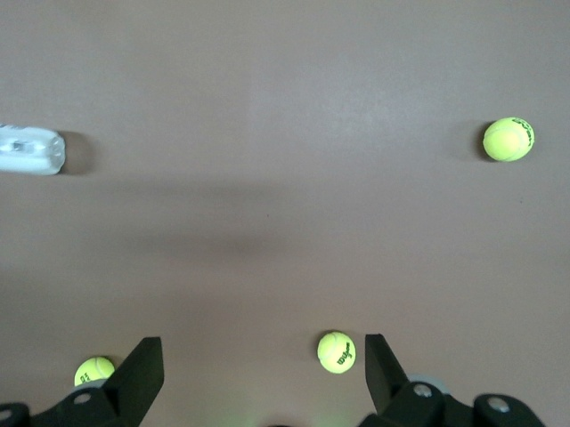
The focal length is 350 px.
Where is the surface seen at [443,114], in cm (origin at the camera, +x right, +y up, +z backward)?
(25.6, 16.4, -55.9)

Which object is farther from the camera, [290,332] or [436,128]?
[290,332]

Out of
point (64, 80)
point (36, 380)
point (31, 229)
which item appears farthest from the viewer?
point (36, 380)

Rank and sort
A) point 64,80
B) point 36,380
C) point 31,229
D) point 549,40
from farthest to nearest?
point 36,380, point 31,229, point 64,80, point 549,40

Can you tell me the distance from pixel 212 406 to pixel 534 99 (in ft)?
2.67

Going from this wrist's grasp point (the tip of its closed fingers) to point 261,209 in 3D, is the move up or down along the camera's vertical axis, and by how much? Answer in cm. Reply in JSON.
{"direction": "up", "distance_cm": 6.9}

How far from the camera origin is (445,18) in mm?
529

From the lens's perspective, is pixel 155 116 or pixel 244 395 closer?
pixel 155 116

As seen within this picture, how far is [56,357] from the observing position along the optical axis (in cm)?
69.1

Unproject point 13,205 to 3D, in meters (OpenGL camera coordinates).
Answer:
(-0.501, 0.016, -0.626)

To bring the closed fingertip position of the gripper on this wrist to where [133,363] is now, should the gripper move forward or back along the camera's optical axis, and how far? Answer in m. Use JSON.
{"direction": "back", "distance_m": 0.040}

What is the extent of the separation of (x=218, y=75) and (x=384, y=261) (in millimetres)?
428

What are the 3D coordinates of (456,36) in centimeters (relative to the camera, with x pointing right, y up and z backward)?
(26.5, 28.0, -53.4)

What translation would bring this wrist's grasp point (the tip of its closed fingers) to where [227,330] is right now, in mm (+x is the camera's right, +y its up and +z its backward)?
(-104, -163, -498)

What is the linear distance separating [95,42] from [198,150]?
0.785 feet

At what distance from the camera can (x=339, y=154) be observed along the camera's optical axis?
581 mm

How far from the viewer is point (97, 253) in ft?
2.10

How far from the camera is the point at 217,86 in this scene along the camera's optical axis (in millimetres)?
567

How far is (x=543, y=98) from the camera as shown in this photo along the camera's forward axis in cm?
54.7

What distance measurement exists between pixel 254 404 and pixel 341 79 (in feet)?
2.10

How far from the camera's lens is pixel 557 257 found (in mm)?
601

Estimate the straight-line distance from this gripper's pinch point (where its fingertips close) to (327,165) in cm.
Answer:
45.2

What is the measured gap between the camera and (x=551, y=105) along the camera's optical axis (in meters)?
0.55

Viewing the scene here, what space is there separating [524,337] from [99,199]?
822mm

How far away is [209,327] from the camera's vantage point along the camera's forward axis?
2.171 feet

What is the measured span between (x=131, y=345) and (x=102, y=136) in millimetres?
404
